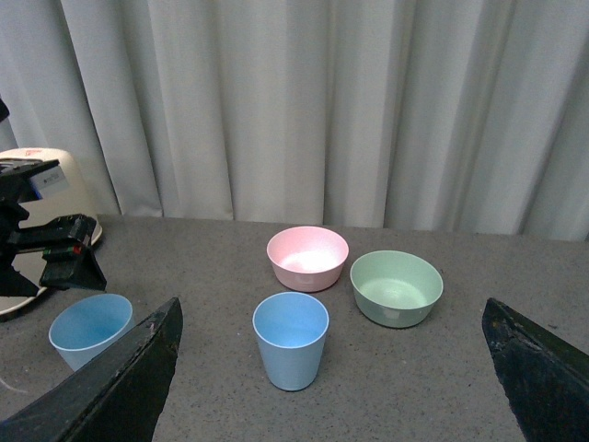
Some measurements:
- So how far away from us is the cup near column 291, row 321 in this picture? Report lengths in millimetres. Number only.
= 414
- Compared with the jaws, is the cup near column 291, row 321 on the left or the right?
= left
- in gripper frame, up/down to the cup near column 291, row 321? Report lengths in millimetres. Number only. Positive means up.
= -232
